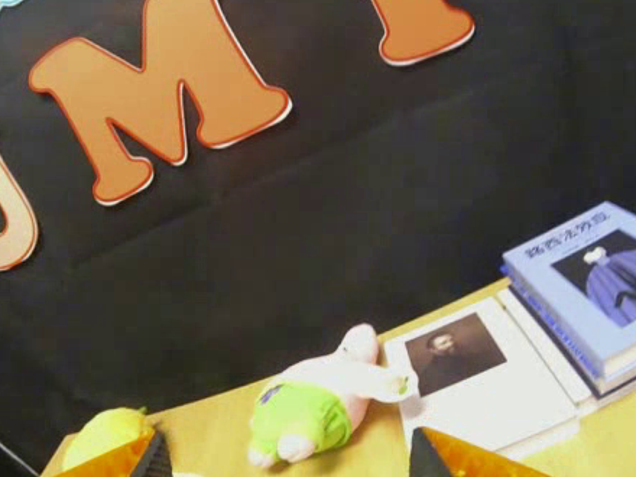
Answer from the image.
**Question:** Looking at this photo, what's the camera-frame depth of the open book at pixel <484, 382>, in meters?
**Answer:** Maybe 0.442 meters.

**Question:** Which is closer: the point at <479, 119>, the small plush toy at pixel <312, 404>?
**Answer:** the small plush toy at pixel <312, 404>

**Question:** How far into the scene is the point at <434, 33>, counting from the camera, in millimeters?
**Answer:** About 639 millimeters.

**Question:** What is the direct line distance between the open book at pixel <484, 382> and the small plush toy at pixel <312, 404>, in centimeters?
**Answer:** Around 17.6 centimeters, point to point.

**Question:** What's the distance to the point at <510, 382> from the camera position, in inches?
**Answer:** 16.7 inches or so.

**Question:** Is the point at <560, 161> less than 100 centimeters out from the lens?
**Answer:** Yes.

